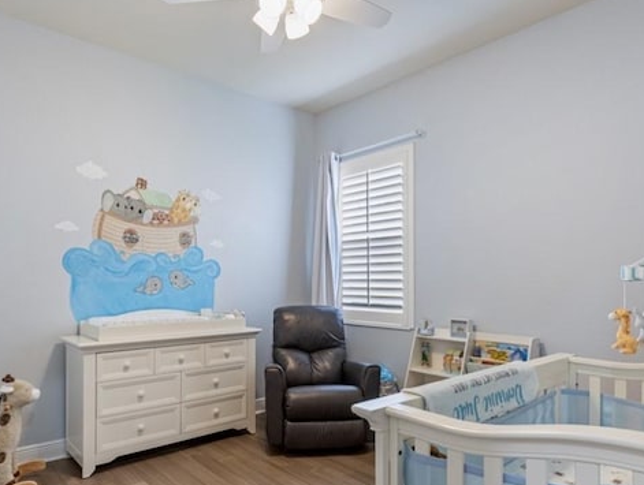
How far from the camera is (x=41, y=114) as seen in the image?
2.78 meters

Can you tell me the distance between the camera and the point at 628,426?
69.7 inches

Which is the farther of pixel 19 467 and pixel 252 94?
pixel 252 94

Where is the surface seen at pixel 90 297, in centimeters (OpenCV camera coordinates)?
(-159, 38, 291)

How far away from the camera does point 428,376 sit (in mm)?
3212

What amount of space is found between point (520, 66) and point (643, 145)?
0.90 metres

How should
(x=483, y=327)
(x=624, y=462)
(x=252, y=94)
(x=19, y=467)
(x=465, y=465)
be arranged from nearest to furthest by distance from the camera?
(x=624, y=462) → (x=465, y=465) → (x=19, y=467) → (x=483, y=327) → (x=252, y=94)

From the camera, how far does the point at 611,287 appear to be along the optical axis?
2.52 m

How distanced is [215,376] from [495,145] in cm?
247

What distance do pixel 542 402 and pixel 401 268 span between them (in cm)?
179

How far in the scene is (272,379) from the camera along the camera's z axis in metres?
2.92

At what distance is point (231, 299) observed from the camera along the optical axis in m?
3.65

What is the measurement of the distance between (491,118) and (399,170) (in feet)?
2.51

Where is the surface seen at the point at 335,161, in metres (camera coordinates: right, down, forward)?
(0.11, -0.72, 4.08)

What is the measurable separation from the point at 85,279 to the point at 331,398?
6.08 ft

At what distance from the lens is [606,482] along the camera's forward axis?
4.79ft

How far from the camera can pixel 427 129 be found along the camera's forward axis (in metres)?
3.46

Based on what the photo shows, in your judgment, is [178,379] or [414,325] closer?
[178,379]

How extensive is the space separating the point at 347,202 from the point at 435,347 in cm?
148

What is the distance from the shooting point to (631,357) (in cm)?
246

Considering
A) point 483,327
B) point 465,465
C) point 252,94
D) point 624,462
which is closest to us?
point 624,462

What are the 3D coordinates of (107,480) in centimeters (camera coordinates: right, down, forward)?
(-126, 139, 240)

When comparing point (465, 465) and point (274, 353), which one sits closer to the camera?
point (465, 465)
